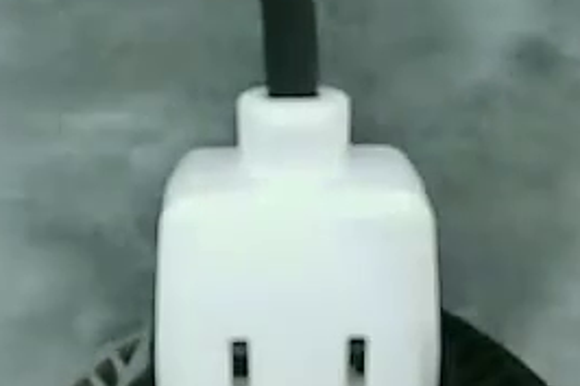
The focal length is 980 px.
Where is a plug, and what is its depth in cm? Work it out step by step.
Pixel: (295, 323)
Endpoints: (155, 344), (439, 344)
Apparent size = 439 - 155 = 284 px
Physical size ≈ 2.8 cm
Depth = focal length * physical size / apparent size = 980 * 2.8 / 284 = 9.7 cm
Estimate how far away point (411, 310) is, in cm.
9.7
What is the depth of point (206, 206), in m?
0.10
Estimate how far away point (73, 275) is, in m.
0.12
